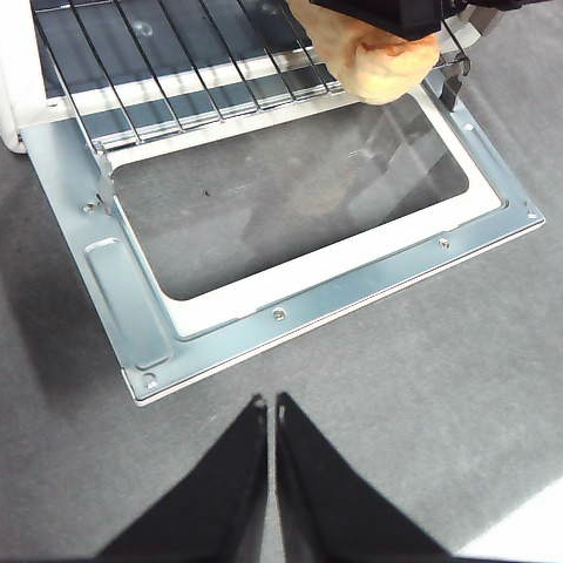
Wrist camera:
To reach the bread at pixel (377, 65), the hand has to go right.
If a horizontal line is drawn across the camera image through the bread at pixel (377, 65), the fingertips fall below it.
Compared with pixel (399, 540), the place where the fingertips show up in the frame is higher.
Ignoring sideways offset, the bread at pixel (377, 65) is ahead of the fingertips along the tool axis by 19 cm.
